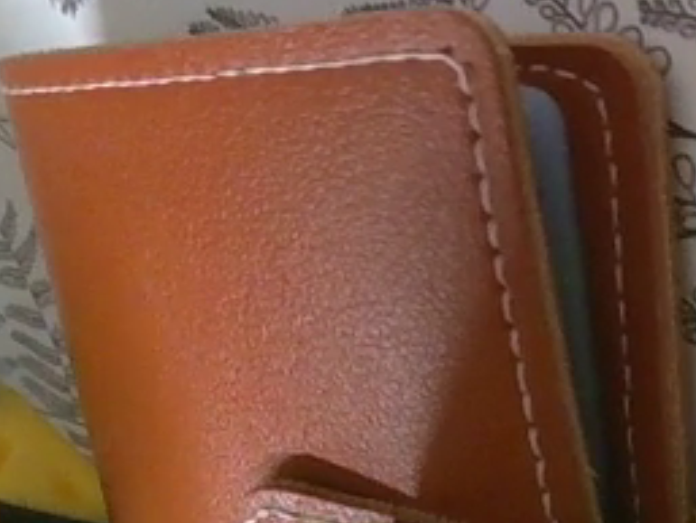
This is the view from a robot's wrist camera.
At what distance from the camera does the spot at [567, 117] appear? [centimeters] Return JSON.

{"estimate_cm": 8}

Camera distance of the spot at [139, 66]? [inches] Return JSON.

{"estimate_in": 4}

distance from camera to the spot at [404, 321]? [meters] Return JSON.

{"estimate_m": 0.09}

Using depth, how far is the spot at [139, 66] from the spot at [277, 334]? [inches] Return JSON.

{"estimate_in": 1}

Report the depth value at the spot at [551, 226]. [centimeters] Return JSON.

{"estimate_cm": 8}

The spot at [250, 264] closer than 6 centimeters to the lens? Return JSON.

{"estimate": false}

